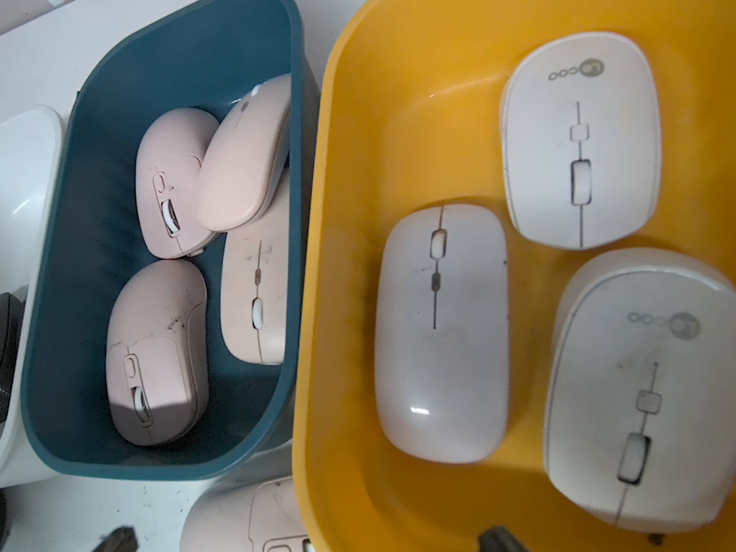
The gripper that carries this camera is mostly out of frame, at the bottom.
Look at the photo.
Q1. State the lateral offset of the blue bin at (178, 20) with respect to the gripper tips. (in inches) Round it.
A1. left: 3

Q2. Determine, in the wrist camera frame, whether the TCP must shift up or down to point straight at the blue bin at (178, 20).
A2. up

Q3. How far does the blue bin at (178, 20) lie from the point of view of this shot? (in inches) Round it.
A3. 10

